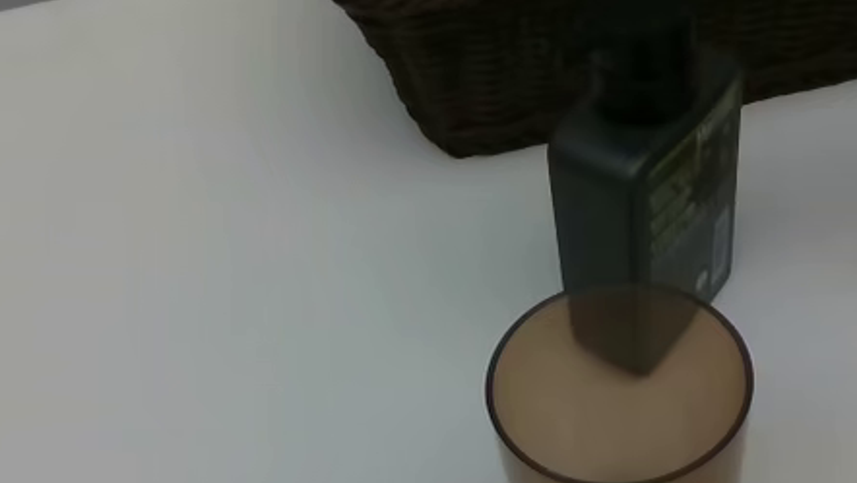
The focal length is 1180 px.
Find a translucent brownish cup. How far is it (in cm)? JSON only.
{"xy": [621, 385], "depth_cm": 36.7}
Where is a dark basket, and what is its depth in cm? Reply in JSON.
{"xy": [470, 30], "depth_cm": 46.0}
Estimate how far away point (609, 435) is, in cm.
37.8
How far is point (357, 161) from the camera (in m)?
0.53
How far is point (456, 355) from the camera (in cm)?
45.8
